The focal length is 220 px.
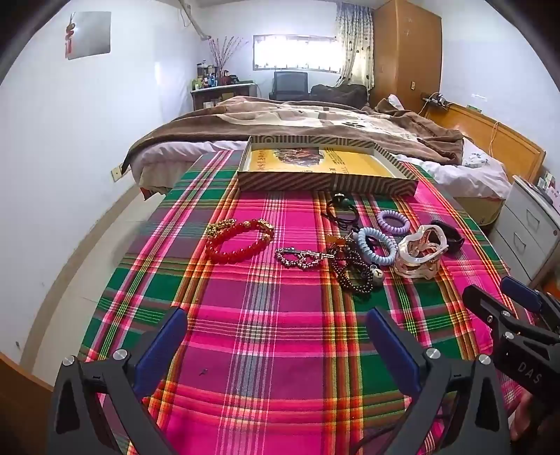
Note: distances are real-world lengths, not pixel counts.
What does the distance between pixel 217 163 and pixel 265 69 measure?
2.659 meters

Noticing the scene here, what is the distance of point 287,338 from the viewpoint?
0.165m

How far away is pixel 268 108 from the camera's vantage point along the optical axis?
115.6 centimetres

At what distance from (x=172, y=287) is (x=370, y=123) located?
145.0 centimetres

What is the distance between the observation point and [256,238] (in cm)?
25.6

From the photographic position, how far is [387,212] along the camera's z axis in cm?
29.0

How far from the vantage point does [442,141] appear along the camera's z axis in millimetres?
907

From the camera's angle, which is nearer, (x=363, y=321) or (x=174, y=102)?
(x=363, y=321)

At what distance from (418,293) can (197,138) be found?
2.587ft

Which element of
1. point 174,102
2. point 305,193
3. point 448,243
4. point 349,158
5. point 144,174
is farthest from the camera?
point 174,102

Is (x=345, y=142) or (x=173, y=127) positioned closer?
(x=345, y=142)

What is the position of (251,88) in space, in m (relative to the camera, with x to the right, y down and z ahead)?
(-0.309, -1.877, 2.076)

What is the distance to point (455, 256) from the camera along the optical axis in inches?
9.02

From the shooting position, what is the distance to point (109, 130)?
0.956 m

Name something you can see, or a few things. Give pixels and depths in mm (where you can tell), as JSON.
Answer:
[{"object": "striped shallow box", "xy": [326, 182], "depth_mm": 328}, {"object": "blue coil tie", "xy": [376, 245]}, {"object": "small bell", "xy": [378, 276], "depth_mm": 195}, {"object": "bed", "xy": [308, 122], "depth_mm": 956}, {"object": "lilac coil tie", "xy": [394, 221]}, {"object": "plaid tablecloth", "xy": [280, 349], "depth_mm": 157}]

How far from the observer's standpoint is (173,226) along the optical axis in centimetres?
27.5

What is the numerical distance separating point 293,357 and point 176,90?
248.7 cm

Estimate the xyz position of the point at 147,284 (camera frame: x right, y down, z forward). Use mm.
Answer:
(-140, 43, 200)
